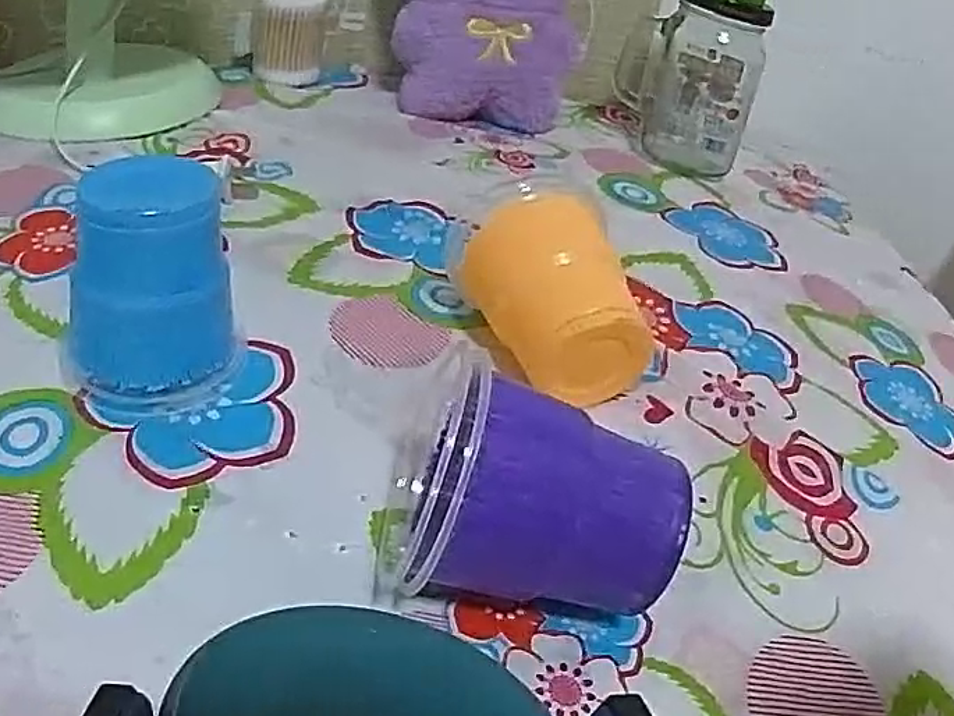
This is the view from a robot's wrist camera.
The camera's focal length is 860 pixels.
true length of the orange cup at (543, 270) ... 92 mm
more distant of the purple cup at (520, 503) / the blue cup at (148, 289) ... the blue cup
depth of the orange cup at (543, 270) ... 328 mm
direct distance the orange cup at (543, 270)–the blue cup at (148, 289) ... 153 mm
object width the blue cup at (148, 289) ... 59 mm
